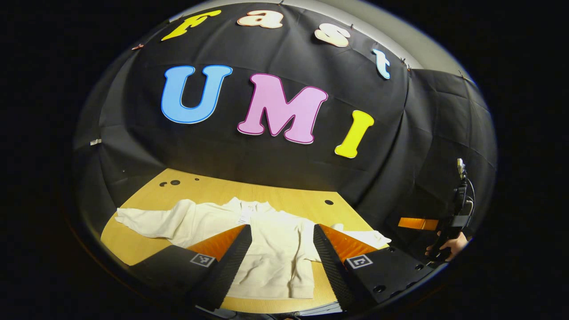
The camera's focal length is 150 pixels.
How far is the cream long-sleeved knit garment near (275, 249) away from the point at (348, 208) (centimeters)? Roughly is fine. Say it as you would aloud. fifty-four centimetres
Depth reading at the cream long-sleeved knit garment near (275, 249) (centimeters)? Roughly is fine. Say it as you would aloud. thirty-eight centimetres
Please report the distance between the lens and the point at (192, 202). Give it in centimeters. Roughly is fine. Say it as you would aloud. forty-six centimetres
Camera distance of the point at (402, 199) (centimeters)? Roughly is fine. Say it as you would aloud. seventy-two centimetres
